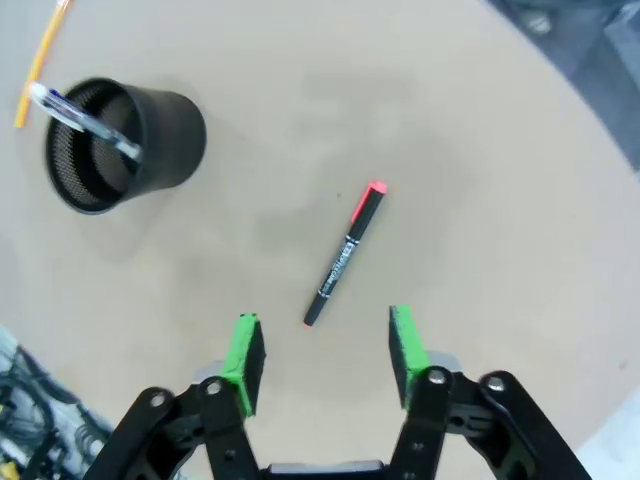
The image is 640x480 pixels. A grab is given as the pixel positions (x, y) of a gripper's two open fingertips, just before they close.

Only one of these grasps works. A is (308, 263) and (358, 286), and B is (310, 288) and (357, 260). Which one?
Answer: A

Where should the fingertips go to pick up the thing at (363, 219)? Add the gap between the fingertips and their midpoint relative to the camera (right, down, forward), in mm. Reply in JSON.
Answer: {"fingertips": [[315, 239], [369, 271]], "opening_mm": 50, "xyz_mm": [17, 6, 285]}

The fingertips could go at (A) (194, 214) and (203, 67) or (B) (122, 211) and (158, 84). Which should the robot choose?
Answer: B

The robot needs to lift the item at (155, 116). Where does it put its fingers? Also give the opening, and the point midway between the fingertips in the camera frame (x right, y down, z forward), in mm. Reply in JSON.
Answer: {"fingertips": [[117, 211], [118, 76]], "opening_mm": 90, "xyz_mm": [-133, -67, 203]}

